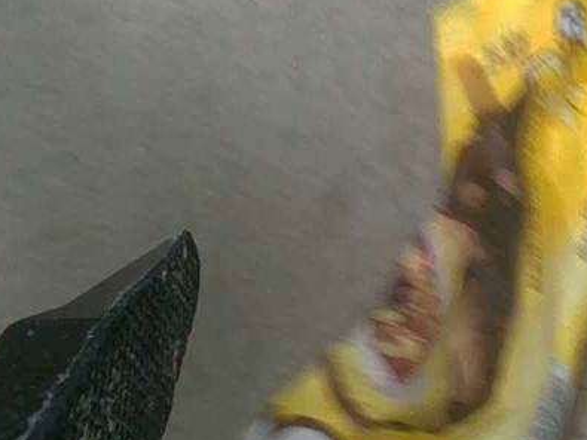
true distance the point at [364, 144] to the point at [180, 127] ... 6.1 centimeters
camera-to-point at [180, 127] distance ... 24.7 centimeters
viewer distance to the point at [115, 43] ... 26.5 centimeters
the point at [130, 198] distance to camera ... 24.4 centimeters
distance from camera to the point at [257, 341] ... 21.8 centimeters
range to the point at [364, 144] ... 22.8 centimeters
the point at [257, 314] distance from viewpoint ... 22.0 centimeters
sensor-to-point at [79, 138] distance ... 25.6 centimeters
